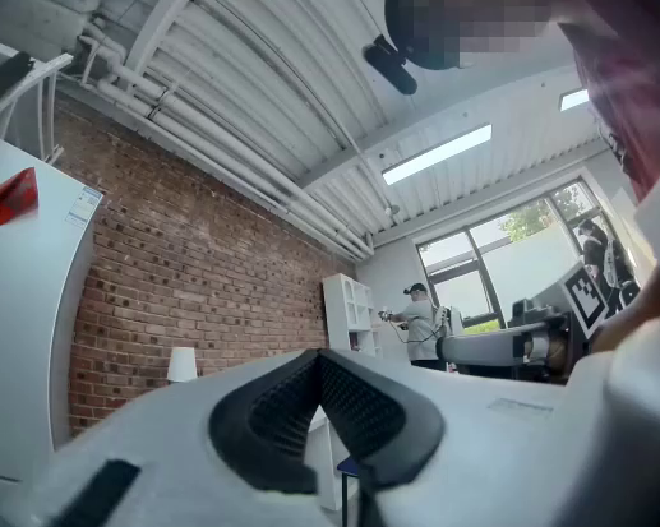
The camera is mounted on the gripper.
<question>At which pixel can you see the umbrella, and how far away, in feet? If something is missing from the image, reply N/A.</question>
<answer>N/A</answer>
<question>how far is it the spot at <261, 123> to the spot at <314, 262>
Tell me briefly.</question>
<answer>Looks like 5.5 feet.</answer>
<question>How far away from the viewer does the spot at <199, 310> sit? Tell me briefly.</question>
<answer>Maybe 3.5 feet.</answer>
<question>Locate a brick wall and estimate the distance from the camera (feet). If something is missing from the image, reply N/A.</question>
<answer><192, 277>, 3.6 feet</answer>
